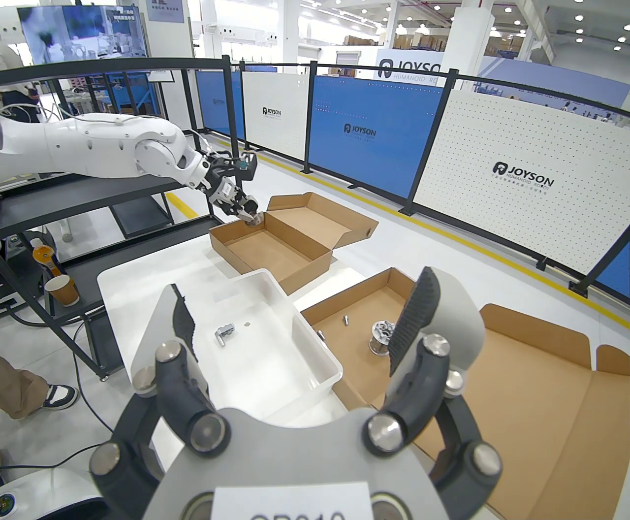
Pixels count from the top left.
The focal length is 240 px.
### Which is further into the scene, the paper cup at (64, 289) or pixel (80, 321)? Return JSON.
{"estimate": "pixel (80, 321)"}

### Quick one: how much further out is the bottle at (43, 256) than the small metal bracket at (225, 334)? Use centimeters. No need to be exact. Return JSON.
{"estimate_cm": 22}

### What's the depth to pixel (479, 242)? Use centimeters. No need to be exact. Return JSON.
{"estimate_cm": 184}

### the depth at pixel (135, 139)? Use centimeters. No need to be exact. Return JSON.
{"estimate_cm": 38}

### Camera distance of the flange at (253, 216)? Use centimeters. No need to be exact. Return JSON.
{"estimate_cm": 64}

### Order pixel (499, 250) and pixel (76, 486) by distance to the camera: which is closest? Return JSON.
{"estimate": "pixel (76, 486)"}

### whats closer to the camera pixel (362, 129) or pixel (301, 146)
Return JSON.
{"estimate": "pixel (362, 129)"}

